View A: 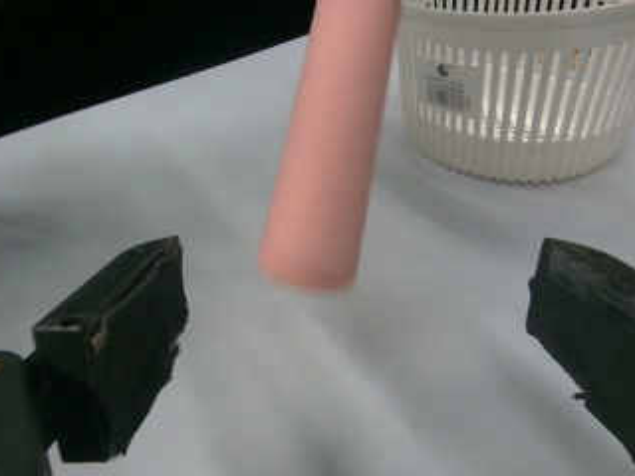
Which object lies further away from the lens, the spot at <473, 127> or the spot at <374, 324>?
The spot at <473, 127>
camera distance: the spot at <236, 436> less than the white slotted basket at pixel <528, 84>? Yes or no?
Yes
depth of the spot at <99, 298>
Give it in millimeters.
68 millimetres
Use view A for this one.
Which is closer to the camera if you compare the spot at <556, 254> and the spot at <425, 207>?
The spot at <556, 254>
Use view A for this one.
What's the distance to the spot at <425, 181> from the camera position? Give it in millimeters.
289 millimetres
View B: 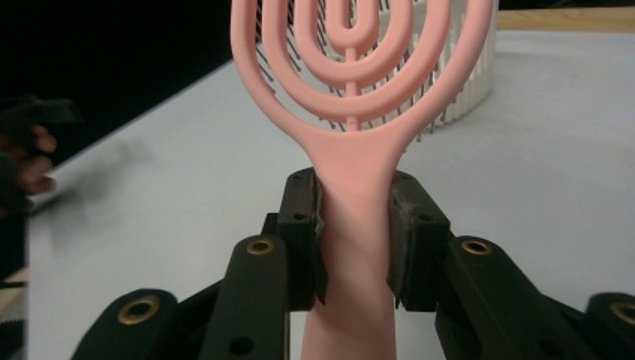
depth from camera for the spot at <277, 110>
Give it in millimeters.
87 millimetres
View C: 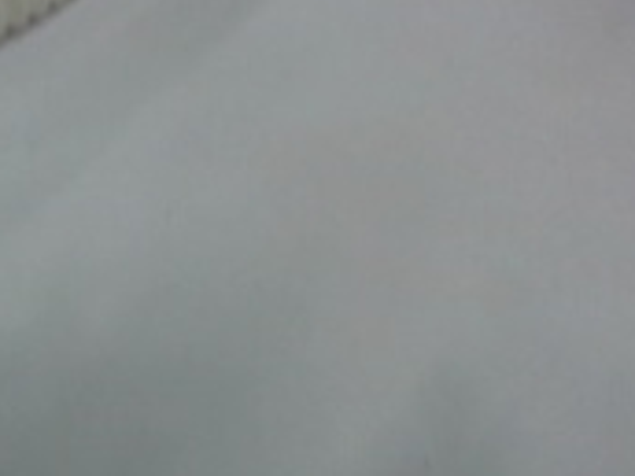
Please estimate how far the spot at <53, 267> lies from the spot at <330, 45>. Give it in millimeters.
107 millimetres
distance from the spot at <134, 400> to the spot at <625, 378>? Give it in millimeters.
108 millimetres
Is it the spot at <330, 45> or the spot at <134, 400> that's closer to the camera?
The spot at <134, 400>
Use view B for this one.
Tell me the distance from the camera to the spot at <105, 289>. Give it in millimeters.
252 millimetres
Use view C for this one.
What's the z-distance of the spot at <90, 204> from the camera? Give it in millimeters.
199 millimetres
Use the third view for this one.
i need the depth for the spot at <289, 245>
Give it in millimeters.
198 millimetres
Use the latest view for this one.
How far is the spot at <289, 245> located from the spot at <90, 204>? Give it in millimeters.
52 millimetres
